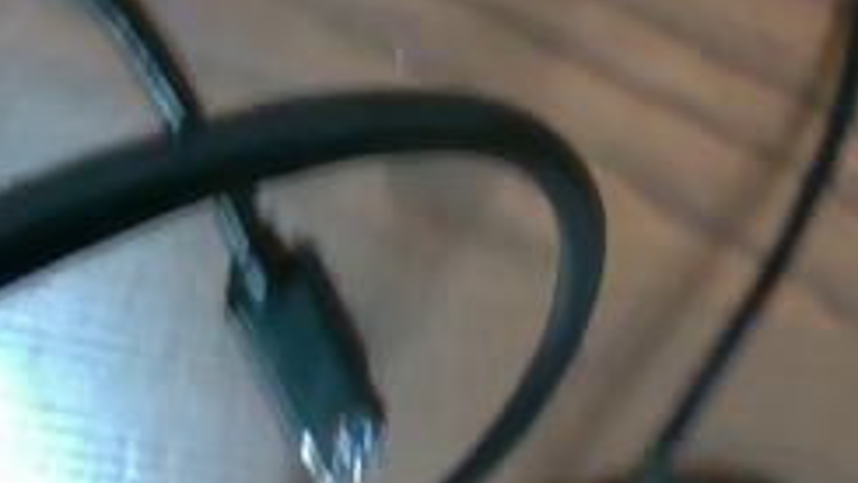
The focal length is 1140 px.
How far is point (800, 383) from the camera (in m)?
0.230
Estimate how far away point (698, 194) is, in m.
0.208
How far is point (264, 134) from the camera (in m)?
0.180
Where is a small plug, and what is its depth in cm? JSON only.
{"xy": [285, 302], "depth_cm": 18.8}
